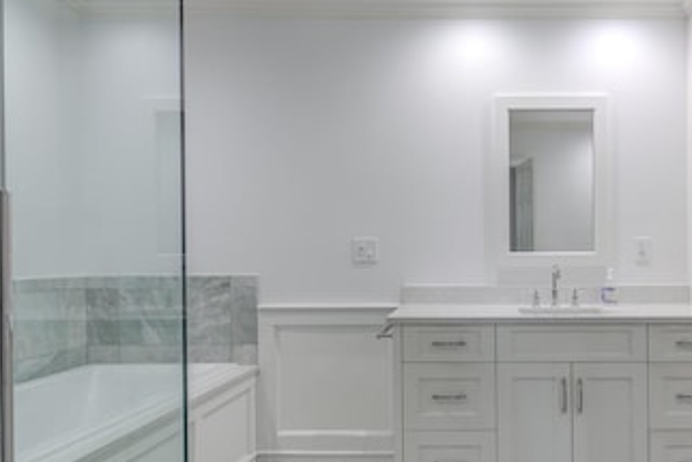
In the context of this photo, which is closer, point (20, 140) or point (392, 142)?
point (20, 140)

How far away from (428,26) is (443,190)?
33.2 inches

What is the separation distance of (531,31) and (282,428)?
243 cm

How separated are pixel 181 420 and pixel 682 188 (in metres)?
2.94

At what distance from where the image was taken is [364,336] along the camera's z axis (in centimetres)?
344

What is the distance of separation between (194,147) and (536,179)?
1.78 meters

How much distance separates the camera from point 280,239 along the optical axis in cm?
354

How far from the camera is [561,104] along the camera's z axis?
3.32 meters

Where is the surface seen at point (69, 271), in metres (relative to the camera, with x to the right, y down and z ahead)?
(-0.42, 0.07, 1.06)

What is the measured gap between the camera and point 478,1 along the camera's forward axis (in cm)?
337

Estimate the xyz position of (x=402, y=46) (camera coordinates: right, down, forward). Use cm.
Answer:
(31, -95, 348)

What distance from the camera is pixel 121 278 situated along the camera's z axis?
3.67 ft

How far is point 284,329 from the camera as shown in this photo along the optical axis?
350 cm

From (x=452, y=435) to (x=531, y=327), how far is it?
56cm

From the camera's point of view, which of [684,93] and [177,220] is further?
[684,93]

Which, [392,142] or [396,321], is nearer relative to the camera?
[396,321]

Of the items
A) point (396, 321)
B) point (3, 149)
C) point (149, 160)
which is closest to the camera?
point (3, 149)

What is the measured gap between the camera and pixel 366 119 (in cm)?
350

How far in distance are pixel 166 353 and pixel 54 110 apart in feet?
1.36

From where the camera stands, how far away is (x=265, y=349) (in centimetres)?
350

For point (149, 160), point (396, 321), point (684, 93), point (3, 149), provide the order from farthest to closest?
1. point (684, 93)
2. point (396, 321)
3. point (149, 160)
4. point (3, 149)

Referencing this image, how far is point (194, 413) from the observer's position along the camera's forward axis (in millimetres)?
2779

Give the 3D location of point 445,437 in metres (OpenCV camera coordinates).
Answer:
(0.42, 0.87, 2.71)
